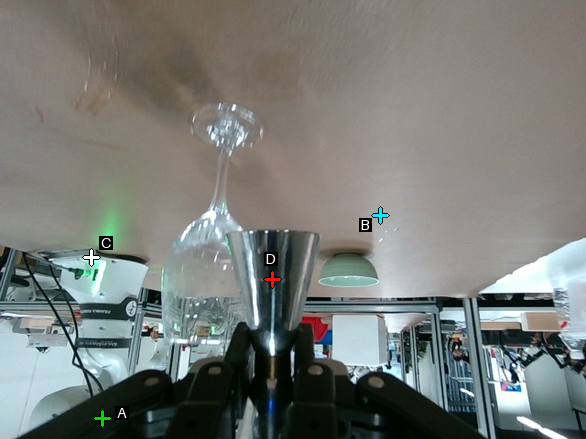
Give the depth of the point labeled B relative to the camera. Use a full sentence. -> The distance between the camera and the point labeled B comes out to 55.2 centimeters.
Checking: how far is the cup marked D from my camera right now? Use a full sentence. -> Seen from the camera, the cup marked D lies at a depth of 13.2 centimeters.
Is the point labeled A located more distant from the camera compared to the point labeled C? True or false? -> False.
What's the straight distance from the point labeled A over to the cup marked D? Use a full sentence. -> A straight line from the point labeled A to the cup marked D would be 6.6 centimeters long.
